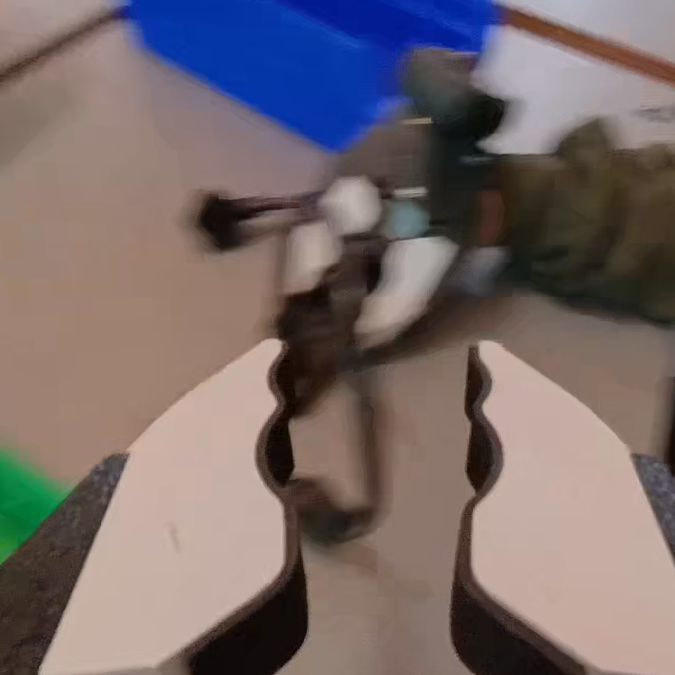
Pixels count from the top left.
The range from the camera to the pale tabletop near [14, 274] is 40.0 centimeters.
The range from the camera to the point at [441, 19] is 58.1 centimeters.
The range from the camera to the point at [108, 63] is 56.6 centimeters.
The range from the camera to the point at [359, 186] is 35.4 centimeters.
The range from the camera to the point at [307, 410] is 34.8 centimeters.
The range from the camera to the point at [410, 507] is 31.2 centimeters.
